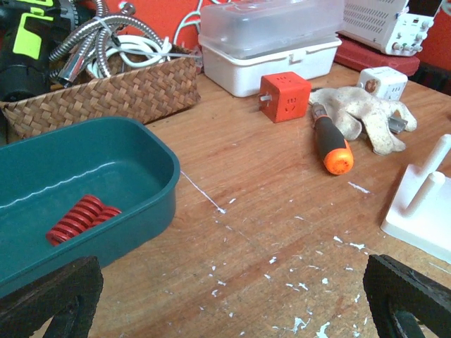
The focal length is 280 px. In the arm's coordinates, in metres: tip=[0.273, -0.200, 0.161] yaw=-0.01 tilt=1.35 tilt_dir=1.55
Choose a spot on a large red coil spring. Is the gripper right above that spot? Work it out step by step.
Large red coil spring: at (89, 211)
Spot straight below the gripper: below the image
Offset right in the image ≈ -0.136 m
Offset up in the image ≈ 0.131 m
Image right, in the arm's axes = (cos(yaw), sin(yaw)) = (cos(-0.01), sin(-0.01)) = (1.000, -0.010)
Image up, in the arm's axes = (-sin(yaw), cos(yaw)) = (0.010, 1.000)
Move = offset right · image right + offset up · image up = -0.136 · (1.000, -0.010) + 0.131 · (0.010, 1.000) = (-0.135, 0.132) m
Target = tip + move = (0.273, -0.200) + (-0.135, 0.132) = (0.138, -0.068) m
Distance to move = √((-0.135)² + 0.132²) = 0.189 m
Lined up (within 0.02 m)? 0.189 ≥ 0.02, so no
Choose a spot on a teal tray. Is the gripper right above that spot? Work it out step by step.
Teal tray: at (110, 158)
Spot straight below the gripper: below the image
Offset right in the image ≈ -0.151 m
Offset up in the image ≈ 0.228 m
Image right, in the arm's axes = (cos(yaw), sin(yaw)) = (cos(-0.01), sin(-0.01)) = (1.000, -0.010)
Image up, in the arm's axes = (-sin(yaw), cos(yaw)) = (0.010, 1.000)
Move = offset right · image right + offset up · image up = -0.151 · (1.000, -0.010) + 0.228 · (0.010, 1.000) = (-0.149, 0.230) m
Target = tip + move = (0.273, -0.200) + (-0.149, 0.230) = (0.124, 0.030) m
Distance to move = √((-0.149)² + 0.230²) = 0.274 m
Lined up (within 0.02 m)? 0.274 ≥ 0.02, so no
